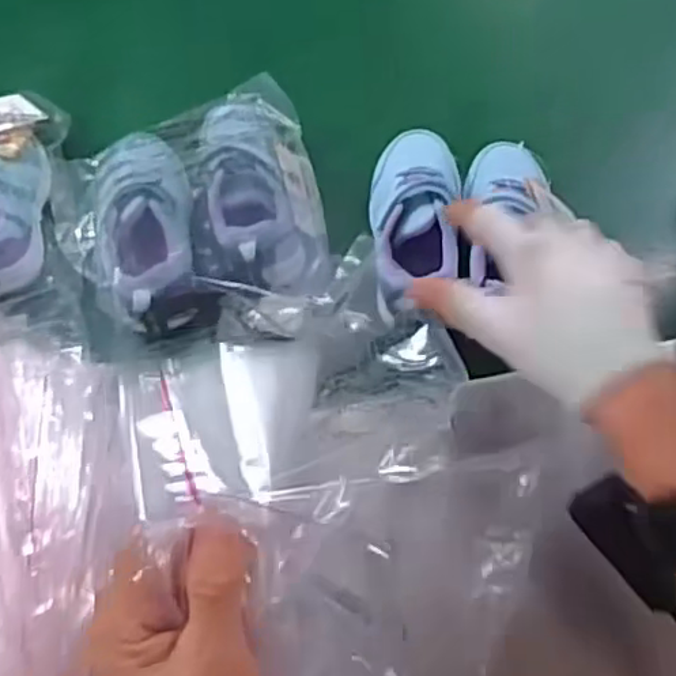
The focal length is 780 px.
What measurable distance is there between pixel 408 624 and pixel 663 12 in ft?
2.72

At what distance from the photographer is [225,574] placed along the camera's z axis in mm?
300

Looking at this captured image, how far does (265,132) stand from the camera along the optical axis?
0.64 meters

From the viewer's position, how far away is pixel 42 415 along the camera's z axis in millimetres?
380

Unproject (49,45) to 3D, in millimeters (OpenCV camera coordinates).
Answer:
(-346, -353, 959)

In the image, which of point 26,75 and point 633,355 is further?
point 26,75

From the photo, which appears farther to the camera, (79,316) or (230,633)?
(79,316)

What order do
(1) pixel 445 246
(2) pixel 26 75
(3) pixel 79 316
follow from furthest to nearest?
(2) pixel 26 75 → (3) pixel 79 316 → (1) pixel 445 246

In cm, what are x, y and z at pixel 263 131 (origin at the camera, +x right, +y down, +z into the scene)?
(-6.0, -17.0, 64.3)

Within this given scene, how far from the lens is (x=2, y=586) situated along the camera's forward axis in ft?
1.09

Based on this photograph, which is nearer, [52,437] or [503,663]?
[52,437]

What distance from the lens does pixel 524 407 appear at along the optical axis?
1.757 feet

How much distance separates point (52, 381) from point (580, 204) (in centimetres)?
83.2

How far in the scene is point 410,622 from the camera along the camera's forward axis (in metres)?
0.48

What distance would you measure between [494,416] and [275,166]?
26.0 cm

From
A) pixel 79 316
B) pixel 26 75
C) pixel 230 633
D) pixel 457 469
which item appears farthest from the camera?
pixel 26 75

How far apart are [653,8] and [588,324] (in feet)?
2.45

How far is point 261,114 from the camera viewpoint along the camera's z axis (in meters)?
0.67

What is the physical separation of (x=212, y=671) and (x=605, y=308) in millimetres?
246

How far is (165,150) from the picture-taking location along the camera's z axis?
65.4 cm

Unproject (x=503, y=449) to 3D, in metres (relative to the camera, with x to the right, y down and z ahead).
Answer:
(0.114, 0.076, 0.532)

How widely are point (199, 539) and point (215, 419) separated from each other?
2.32 inches

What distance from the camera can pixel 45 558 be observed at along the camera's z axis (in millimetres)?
344
